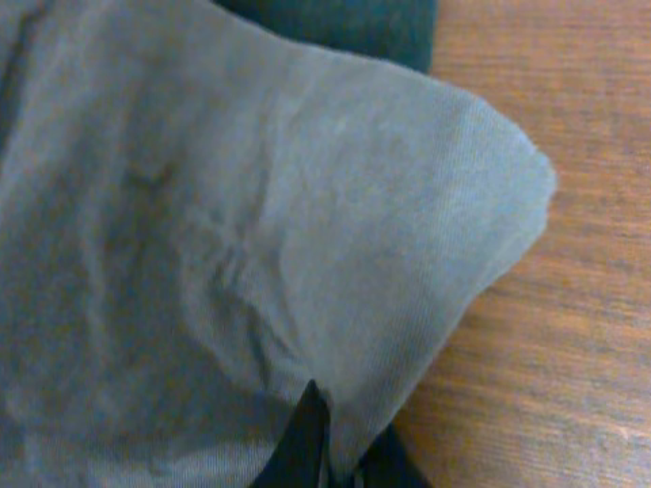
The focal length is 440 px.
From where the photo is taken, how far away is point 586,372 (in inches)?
3.59

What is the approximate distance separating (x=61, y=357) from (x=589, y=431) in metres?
0.136

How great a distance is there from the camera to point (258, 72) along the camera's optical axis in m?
0.122

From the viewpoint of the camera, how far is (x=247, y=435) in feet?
0.353

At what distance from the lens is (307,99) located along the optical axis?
11.5 cm

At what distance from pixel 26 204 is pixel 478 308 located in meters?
0.133

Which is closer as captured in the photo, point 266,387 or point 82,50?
point 266,387

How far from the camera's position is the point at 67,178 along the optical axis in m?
0.135

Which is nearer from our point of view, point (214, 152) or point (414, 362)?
point (414, 362)

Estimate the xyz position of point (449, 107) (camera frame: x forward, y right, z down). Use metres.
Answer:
(0.103, 0.029, -0.032)

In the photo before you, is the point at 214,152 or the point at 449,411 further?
the point at 214,152

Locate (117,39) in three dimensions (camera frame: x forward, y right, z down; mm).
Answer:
(136, -63, -62)

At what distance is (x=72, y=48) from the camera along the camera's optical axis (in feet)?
0.465

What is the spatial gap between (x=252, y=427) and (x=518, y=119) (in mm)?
98

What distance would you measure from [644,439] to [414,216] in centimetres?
6.7

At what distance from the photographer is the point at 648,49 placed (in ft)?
0.318

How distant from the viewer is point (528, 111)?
103 millimetres

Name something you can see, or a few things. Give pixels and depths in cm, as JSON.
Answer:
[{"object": "grey shorts", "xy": [183, 244], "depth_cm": 12.3}]
